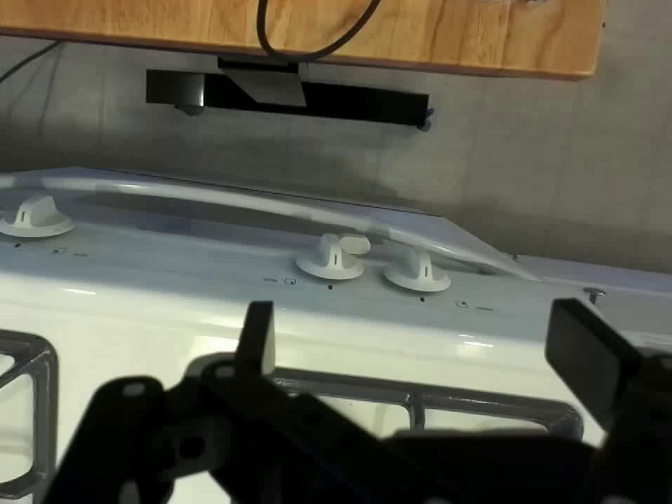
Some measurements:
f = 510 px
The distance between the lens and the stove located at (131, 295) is 368 millimeters.
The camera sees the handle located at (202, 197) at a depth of 489 millimeters.
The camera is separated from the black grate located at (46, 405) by 384 millimeters.
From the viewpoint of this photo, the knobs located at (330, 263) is 417 millimeters away.
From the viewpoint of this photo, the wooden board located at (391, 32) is 382 millimeters away.
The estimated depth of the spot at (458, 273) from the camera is 468 millimeters.
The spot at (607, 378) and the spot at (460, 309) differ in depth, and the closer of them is the spot at (607, 378).
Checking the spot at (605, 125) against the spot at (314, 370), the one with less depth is the spot at (314, 370).
